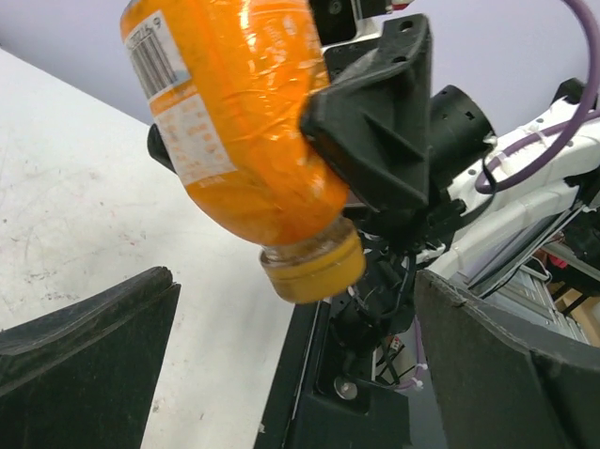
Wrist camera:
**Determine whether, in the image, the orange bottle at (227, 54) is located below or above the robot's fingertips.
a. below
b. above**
b.

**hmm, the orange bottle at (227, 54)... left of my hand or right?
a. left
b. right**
a.

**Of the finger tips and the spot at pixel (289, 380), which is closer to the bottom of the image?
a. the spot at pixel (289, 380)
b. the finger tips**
a.

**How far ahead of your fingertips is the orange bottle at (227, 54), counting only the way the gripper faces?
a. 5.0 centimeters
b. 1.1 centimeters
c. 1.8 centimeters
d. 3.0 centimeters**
d.

